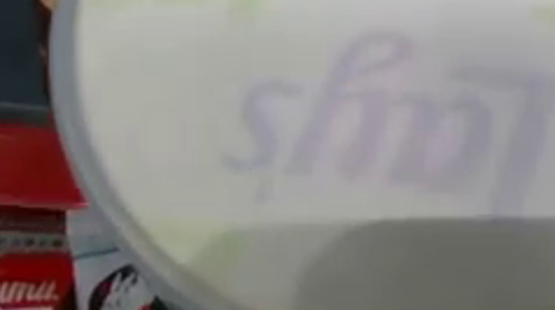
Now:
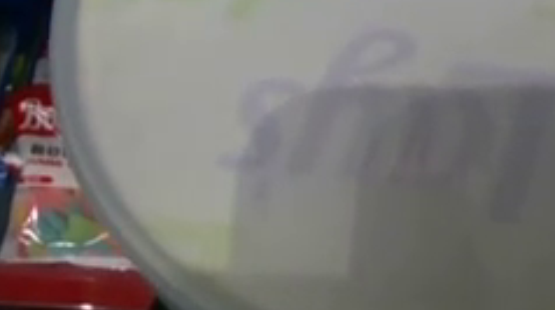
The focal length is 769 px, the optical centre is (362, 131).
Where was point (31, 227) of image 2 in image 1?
out of view
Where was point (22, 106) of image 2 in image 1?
out of view
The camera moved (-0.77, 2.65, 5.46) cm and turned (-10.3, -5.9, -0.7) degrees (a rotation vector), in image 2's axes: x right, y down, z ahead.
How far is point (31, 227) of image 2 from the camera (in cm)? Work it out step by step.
In image 1: out of view, so can't triangulate
Depth ~ 66.5 cm
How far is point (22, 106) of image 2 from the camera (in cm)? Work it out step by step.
In image 1: out of view, so can't triangulate
Depth ~ 70.0 cm
